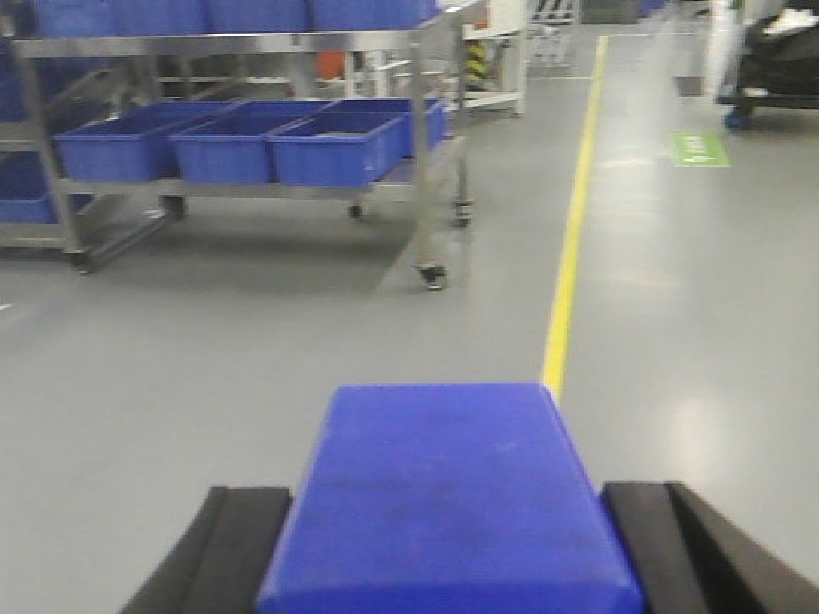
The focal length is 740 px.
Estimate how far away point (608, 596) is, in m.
0.079
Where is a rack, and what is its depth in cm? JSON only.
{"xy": [419, 178], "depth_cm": 243.0}
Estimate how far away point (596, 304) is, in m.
2.431
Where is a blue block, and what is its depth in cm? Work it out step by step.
Pixel: (448, 577)
Endpoints: (276, 549), (621, 549)
Apparent size = 621 - 276 = 345 px
Actual size ≈ 4.0 cm
Depth = focal length · actual size / apparent size = 740 · 4.0 / 345 = 8.6 cm
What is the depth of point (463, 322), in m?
2.363
